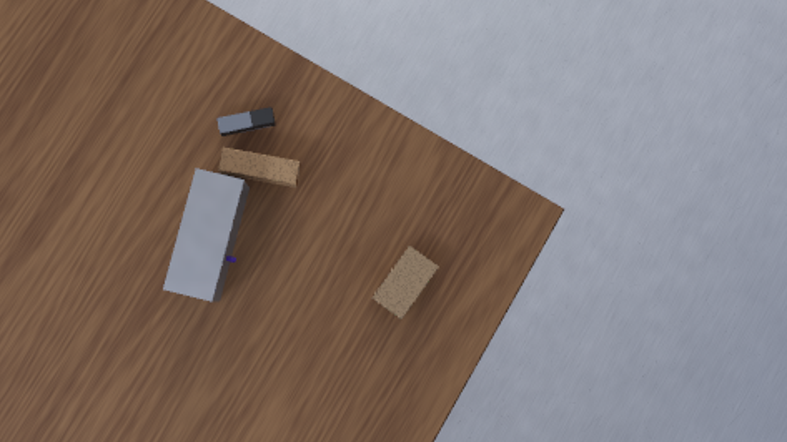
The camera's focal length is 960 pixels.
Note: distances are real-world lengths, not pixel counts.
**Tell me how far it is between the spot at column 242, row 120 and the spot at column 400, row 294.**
22.8 cm

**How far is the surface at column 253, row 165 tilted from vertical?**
89 deg

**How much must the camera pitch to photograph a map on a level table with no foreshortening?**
6 deg

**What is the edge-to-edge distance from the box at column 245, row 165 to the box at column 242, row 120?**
1.6 cm

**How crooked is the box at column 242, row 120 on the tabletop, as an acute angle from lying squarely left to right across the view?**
12 deg

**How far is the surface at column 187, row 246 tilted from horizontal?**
0 deg

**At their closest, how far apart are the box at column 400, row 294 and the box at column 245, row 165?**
12.2 cm

